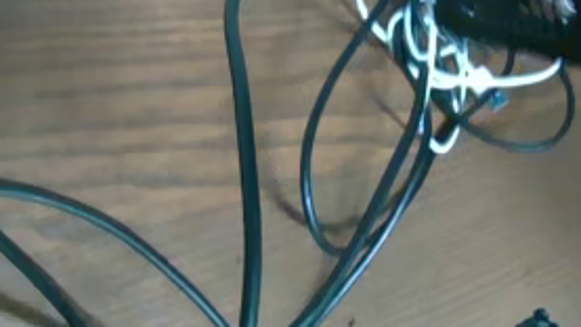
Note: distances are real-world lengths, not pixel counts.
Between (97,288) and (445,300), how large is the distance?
0.610ft

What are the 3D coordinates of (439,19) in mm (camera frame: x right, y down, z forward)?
(66, -64, 297)

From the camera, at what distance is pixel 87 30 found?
11.96 inches

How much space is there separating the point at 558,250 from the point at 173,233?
0.250 m

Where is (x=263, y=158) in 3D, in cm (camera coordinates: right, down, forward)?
(-1.3, -0.3, 33.3)

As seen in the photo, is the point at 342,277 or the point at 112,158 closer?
the point at 112,158

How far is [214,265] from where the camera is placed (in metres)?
0.310

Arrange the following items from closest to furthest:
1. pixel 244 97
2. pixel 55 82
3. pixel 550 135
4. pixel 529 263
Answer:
1. pixel 55 82
2. pixel 244 97
3. pixel 529 263
4. pixel 550 135

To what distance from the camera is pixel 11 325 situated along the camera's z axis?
10.43 inches

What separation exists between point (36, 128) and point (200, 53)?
85 millimetres

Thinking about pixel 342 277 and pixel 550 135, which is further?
pixel 550 135

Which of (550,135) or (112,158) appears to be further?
(550,135)

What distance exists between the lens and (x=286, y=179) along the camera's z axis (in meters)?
0.338

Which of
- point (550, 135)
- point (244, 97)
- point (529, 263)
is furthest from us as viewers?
point (550, 135)

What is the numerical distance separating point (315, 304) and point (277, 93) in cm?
10.6

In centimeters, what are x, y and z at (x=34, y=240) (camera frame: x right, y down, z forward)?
(-10.2, 3.0, 27.5)

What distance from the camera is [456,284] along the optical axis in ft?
1.235

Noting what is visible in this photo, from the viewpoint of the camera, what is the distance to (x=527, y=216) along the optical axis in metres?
0.415

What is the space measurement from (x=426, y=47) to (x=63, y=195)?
212 mm

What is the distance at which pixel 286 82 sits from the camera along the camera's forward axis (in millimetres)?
350

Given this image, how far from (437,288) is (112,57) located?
0.677 ft

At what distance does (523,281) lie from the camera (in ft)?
1.316

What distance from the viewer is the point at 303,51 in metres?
0.359
